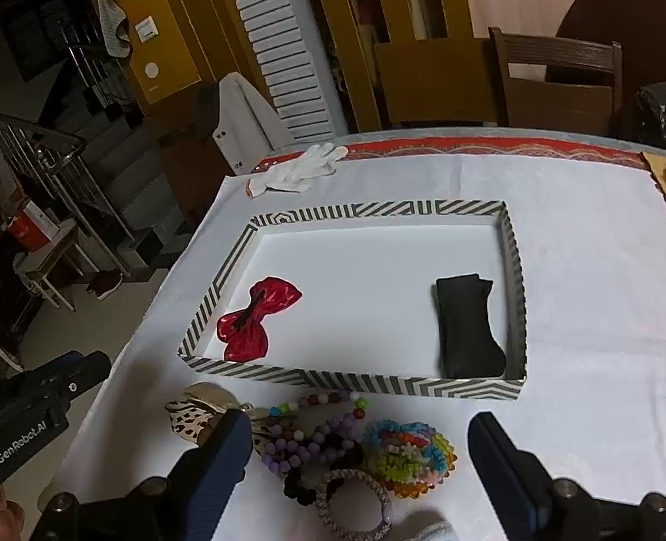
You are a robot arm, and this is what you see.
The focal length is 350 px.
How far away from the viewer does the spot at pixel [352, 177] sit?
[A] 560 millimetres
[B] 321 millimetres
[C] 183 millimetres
[A] 560 millimetres

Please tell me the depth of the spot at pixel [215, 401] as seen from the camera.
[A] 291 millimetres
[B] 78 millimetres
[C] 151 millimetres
[A] 291 millimetres

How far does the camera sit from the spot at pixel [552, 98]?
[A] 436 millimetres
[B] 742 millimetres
[B] 742 millimetres

